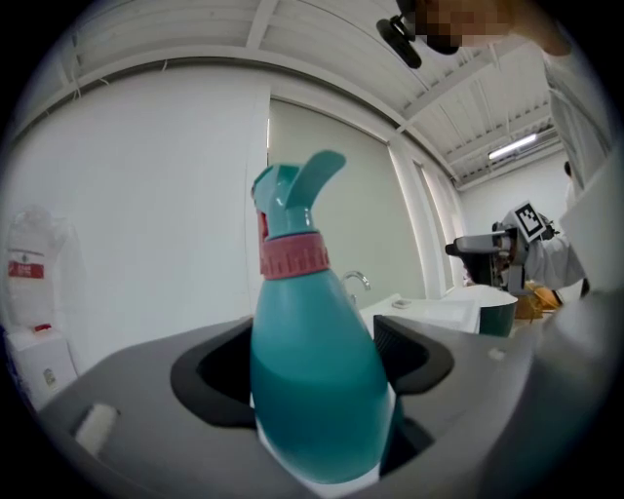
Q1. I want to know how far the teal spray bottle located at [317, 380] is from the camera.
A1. Approximately 4.9 centimetres.

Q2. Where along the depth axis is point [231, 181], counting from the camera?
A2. It's about 52.9 centimetres away.

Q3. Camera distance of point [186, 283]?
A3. About 39.6 centimetres from the camera.

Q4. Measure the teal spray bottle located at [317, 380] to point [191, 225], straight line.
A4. About 59.9 centimetres, straight-line.

